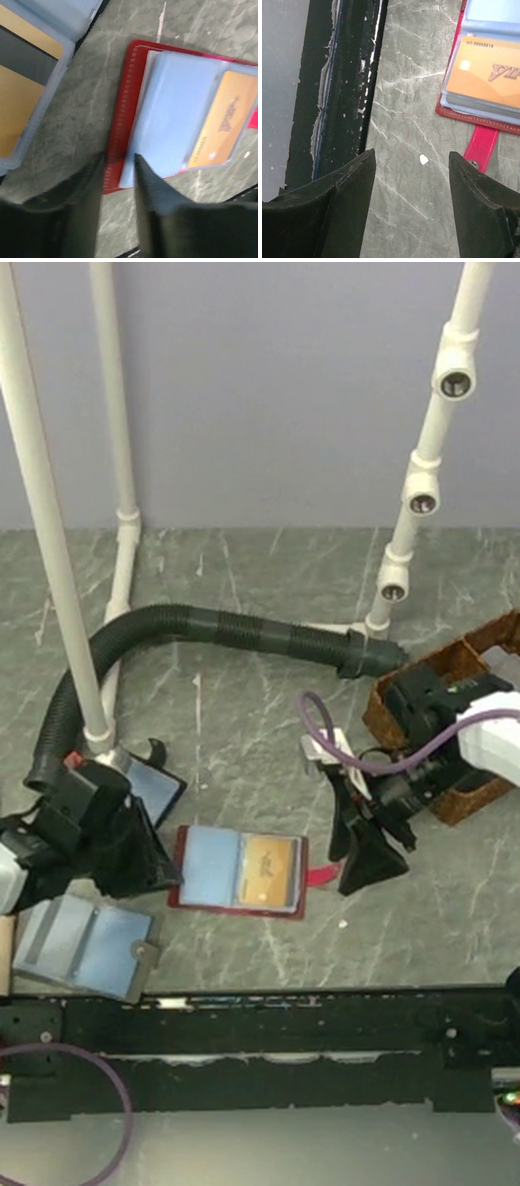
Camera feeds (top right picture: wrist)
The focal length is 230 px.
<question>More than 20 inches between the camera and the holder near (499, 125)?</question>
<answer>No.</answer>
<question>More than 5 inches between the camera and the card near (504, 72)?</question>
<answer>Yes.</answer>
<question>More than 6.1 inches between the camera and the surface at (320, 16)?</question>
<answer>Yes.</answer>
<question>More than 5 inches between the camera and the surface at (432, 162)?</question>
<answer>Yes.</answer>
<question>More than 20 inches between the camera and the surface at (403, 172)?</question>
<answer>No.</answer>
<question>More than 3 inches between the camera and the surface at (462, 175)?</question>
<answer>Yes.</answer>
